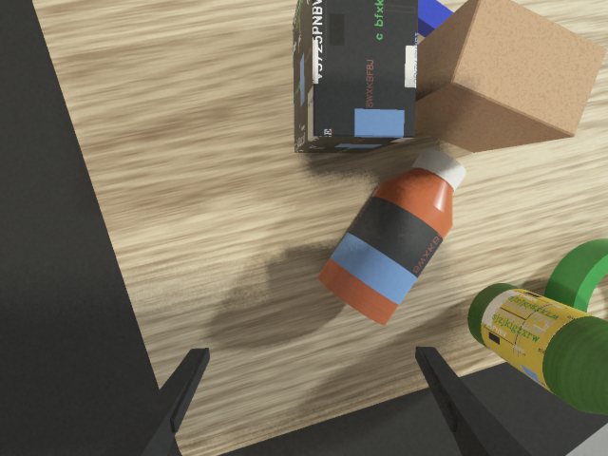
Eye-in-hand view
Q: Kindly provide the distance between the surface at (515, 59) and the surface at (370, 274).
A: ~0.123 m
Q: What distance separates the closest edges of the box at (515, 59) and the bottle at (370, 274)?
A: ~0.017 m
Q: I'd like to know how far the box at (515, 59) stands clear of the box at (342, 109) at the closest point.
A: ~0.014 m
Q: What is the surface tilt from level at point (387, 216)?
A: ~47 degrees
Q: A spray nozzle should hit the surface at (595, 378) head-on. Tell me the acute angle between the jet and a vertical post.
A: ~59 degrees
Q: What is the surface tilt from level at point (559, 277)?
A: ~90 degrees
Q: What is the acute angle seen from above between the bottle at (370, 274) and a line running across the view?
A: ~56 degrees
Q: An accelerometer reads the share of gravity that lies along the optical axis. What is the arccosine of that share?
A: ~11 degrees
